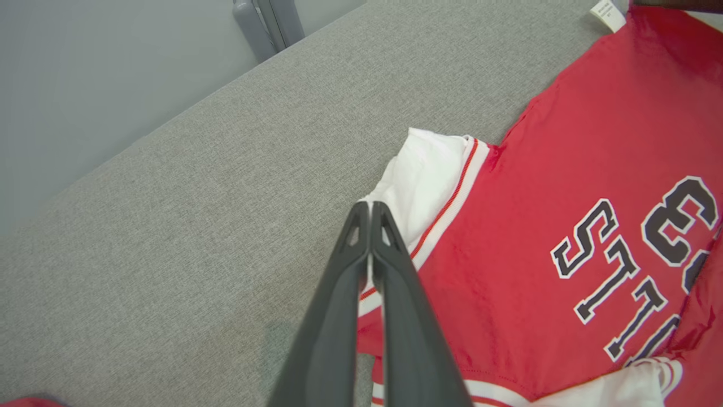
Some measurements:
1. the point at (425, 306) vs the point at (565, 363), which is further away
the point at (565, 363)
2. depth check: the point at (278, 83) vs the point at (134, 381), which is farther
the point at (278, 83)
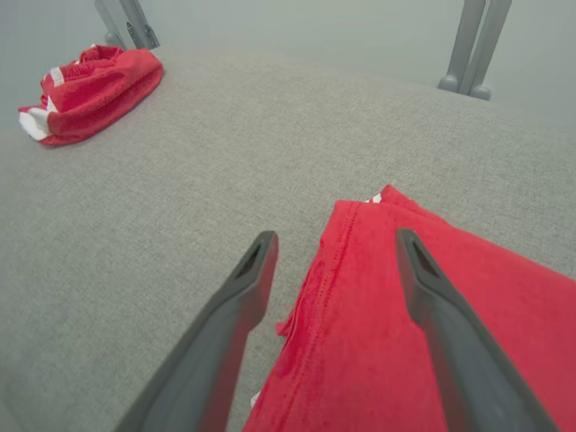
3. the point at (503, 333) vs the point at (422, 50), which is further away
the point at (422, 50)
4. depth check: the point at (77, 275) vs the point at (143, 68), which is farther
the point at (143, 68)
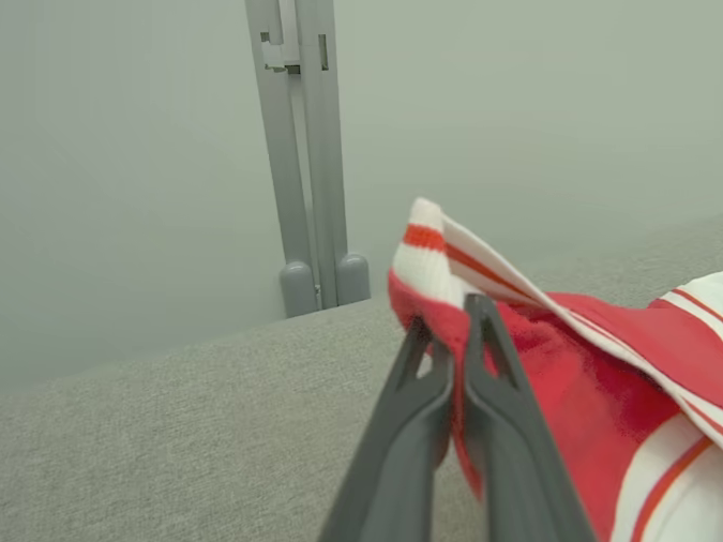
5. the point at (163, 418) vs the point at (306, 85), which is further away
the point at (306, 85)
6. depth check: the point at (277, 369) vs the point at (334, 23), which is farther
the point at (334, 23)
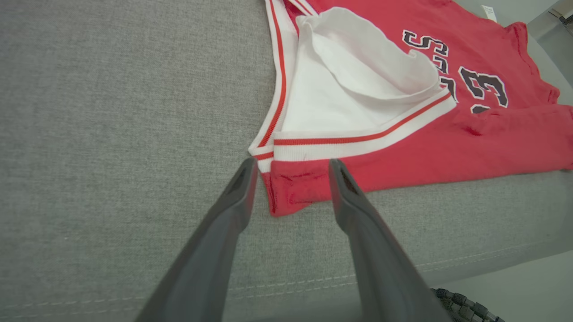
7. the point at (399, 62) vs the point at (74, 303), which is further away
the point at (399, 62)
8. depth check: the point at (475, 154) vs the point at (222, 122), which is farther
the point at (475, 154)
